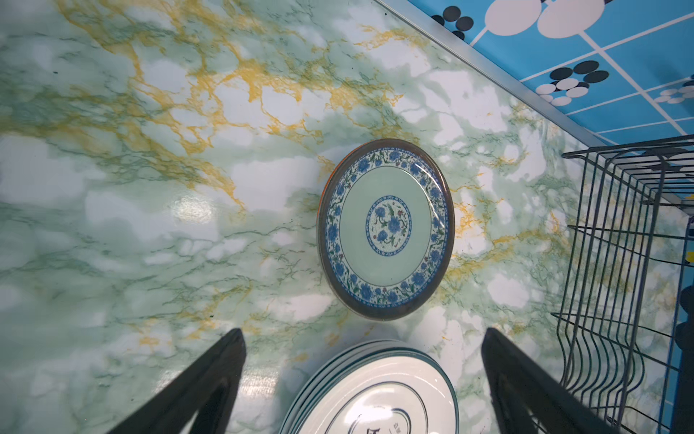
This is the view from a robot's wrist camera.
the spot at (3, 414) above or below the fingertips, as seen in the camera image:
Below
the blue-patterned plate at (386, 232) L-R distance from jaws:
Right 1.1in
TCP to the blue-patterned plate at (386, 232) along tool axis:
5.3in
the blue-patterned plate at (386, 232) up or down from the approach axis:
Down
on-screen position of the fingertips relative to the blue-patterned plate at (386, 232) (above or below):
Below
